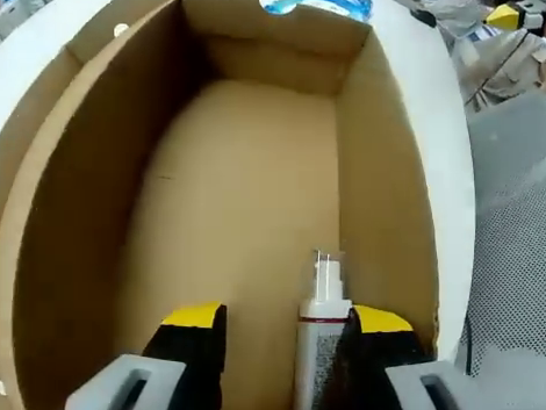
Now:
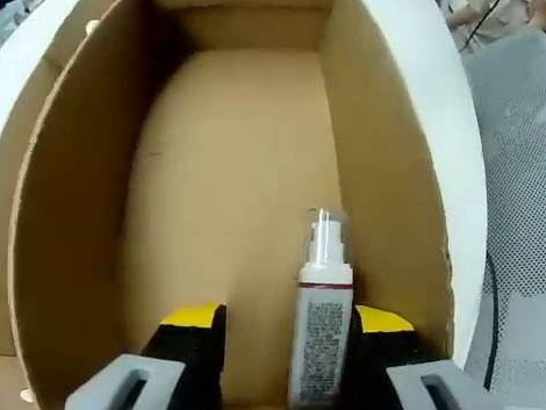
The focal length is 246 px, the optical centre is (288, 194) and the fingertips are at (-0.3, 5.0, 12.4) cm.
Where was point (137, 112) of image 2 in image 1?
[154, 129]
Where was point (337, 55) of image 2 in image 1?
[355, 106]
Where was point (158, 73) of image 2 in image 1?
[179, 93]
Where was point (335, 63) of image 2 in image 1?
[351, 113]
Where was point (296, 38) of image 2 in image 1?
[316, 82]
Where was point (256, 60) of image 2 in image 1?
[275, 98]
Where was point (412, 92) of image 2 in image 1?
[422, 155]
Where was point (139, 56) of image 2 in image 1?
[165, 73]
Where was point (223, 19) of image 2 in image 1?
[250, 50]
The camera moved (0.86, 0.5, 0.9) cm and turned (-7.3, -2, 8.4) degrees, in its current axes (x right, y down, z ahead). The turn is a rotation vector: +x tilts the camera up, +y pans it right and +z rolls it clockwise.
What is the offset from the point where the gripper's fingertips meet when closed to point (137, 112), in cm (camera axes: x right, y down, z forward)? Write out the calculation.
Same point in image 1: (154, 129)
Lens distortion: too large to triangulate
Depth ≈ 15.0 cm
Right of the camera ≈ -11.3 cm
Down from the camera ≈ -6.2 cm
From the fingertips = (right, down, depth) - fingertips = (-11.3, -6.2, 15.0) - (-0.3, 5.0, 12.4) = (-11.0, -11.2, 2.6) cm
Between the fingers? no
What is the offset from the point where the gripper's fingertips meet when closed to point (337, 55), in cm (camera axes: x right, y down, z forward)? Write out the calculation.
Same point in image 1: (355, 106)
Lens distortion: too large to triangulate
Depth ≈ 15.2 cm
Right of the camera ≈ 3.5 cm
Down from the camera ≈ -9.9 cm
From the fingertips = (right, down, depth) - fingertips = (3.5, -9.9, 15.2) - (-0.3, 5.0, 12.4) = (3.8, -14.9, 2.8) cm
Between the fingers? no
